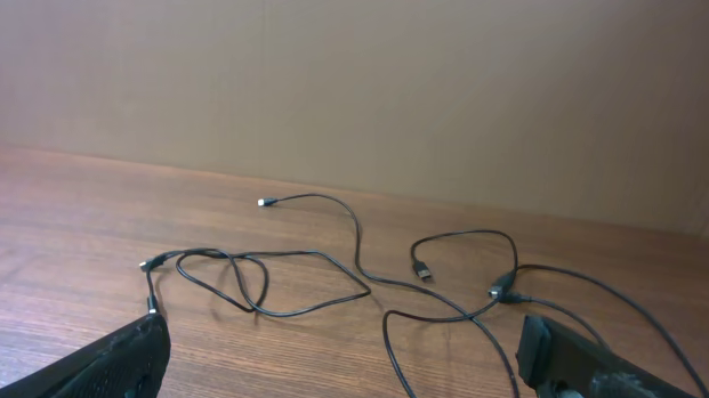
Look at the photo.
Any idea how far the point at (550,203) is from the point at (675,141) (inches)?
7.3 inches
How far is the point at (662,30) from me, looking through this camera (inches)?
19.3 inches
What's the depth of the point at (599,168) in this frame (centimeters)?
57.0 centimeters
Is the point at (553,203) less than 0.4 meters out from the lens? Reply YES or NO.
NO
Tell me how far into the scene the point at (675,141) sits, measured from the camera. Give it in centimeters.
54.1 centimeters
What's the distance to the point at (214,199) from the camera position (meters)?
0.559 meters
